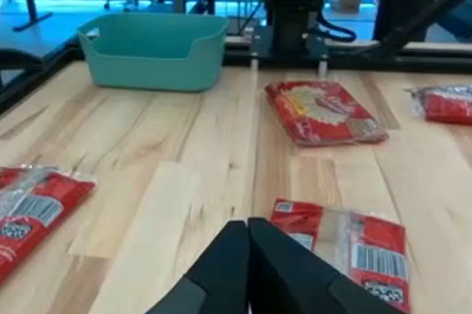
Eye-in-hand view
how wide the basket near x=178, y=36 is? Answer: ~191 millimetres.
Work out how far the red popcorn bag near x=324, y=118 is from the camera's viewpoint. Answer: ~506 millimetres.
What's the z-distance of the basket near x=178, y=36 from the camera? Answer: ~706 millimetres.
